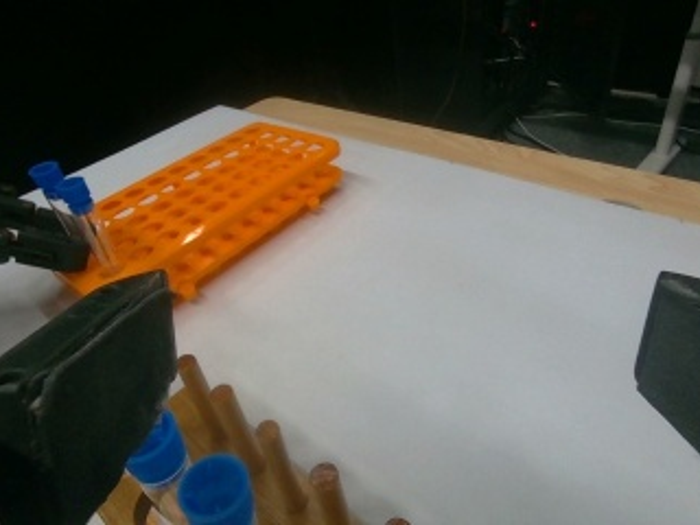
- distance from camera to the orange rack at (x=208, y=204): 38 cm
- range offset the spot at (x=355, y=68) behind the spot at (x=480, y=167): 118 cm
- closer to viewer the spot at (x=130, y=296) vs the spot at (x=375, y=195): the spot at (x=130, y=296)
